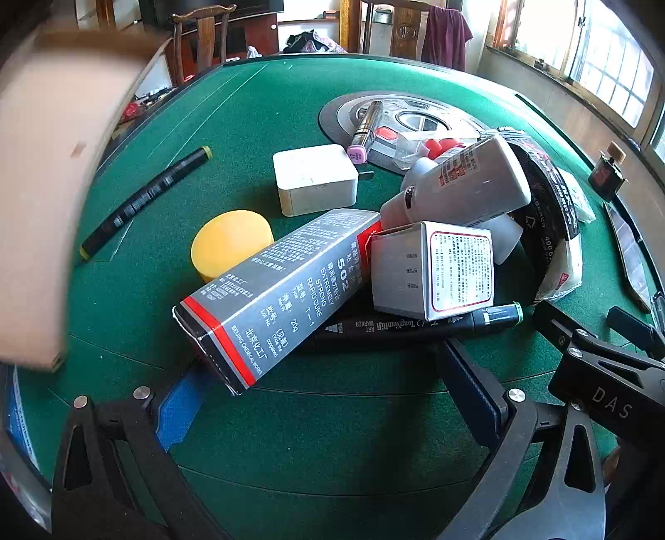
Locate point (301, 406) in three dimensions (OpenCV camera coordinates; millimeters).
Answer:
(-12, 58, 99)

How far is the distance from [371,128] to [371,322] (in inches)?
6.59

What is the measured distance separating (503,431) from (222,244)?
0.124m

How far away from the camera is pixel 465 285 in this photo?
0.284 feet

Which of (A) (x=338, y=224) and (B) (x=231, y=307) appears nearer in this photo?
(B) (x=231, y=307)

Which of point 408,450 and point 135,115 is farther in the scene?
point 135,115

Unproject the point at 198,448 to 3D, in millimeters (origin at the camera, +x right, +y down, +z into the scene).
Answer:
(-60, 81, 84)

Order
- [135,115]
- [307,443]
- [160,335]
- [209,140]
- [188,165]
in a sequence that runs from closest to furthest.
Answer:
1. [307,443]
2. [160,335]
3. [188,165]
4. [209,140]
5. [135,115]

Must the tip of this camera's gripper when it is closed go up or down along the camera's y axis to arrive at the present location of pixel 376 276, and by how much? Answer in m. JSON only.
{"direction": "up", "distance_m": 0.033}

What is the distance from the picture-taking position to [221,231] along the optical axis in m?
0.106

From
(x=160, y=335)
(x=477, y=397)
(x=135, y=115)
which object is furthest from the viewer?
(x=135, y=115)

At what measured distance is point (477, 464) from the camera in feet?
0.257

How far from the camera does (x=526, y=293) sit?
126 millimetres

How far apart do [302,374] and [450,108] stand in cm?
36.8

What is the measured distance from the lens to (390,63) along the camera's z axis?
431 mm

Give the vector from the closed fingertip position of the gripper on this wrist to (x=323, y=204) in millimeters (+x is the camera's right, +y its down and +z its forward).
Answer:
(-3, -75, 22)

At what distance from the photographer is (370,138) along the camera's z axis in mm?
185

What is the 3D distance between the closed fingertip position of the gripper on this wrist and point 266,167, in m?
0.137

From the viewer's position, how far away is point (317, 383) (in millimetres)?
104

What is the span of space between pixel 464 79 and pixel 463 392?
674 mm

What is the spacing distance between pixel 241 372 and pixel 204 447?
0.059 metres

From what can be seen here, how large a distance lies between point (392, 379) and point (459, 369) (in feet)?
0.103

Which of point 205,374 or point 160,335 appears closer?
point 205,374

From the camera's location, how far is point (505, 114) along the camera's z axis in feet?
1.008

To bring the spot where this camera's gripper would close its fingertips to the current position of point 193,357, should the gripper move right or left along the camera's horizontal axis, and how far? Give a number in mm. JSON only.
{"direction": "left", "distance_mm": 54}

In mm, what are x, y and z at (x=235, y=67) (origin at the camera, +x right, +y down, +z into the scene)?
(-223, -482, 433)

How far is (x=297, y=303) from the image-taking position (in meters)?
0.083
